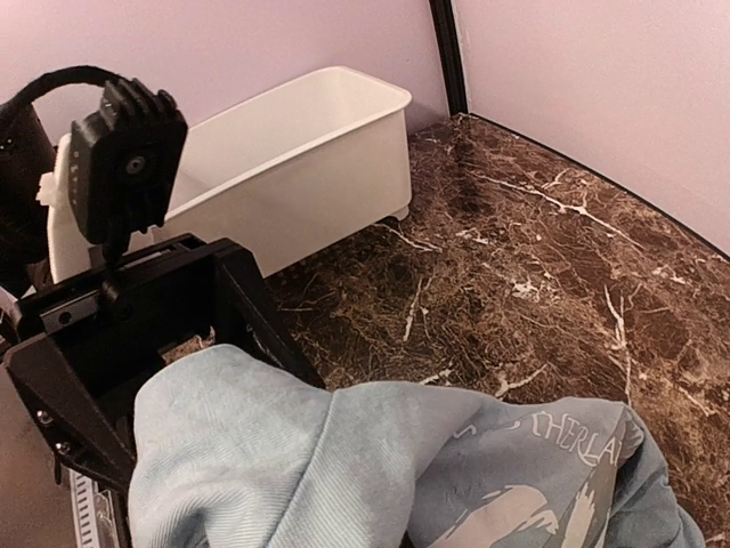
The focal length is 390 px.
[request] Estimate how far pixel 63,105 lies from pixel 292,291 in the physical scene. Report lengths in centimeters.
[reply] approx. 46.8 centimeters
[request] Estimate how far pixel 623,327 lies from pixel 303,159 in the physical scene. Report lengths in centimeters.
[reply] approx. 37.1 centimeters
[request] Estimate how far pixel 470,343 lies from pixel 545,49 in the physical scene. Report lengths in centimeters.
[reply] approx. 46.3 centimeters
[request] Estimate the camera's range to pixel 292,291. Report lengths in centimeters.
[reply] approx. 48.6 centimeters
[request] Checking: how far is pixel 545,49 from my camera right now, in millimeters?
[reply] approx. 482 millimeters
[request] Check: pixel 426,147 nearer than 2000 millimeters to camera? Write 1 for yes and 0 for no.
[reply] 1
